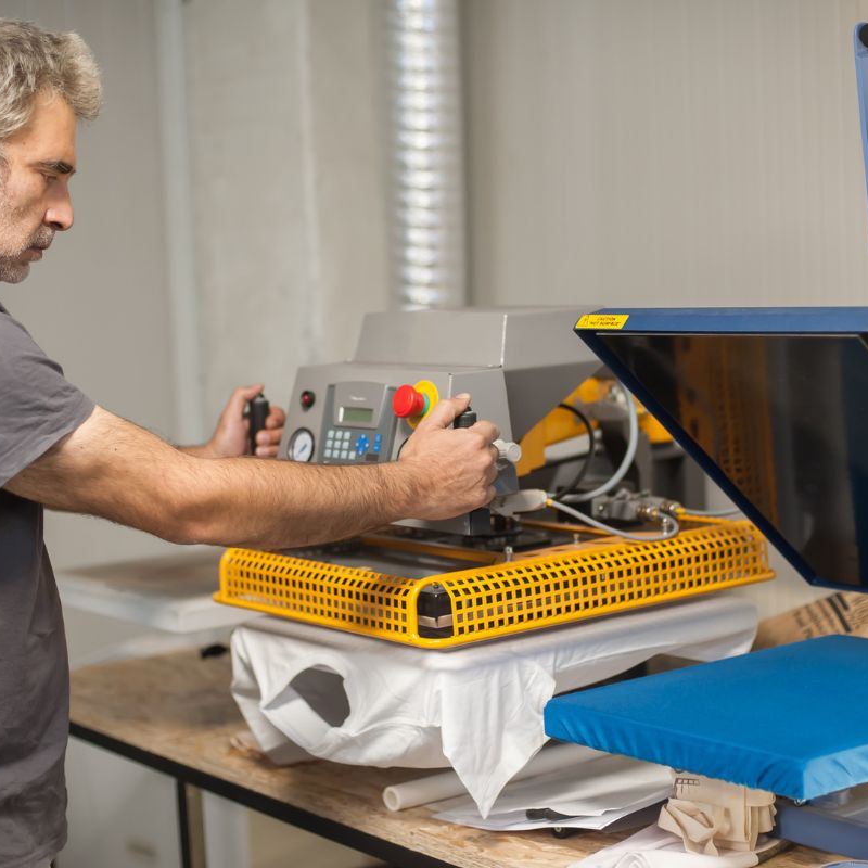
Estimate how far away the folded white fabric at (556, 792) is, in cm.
159.4
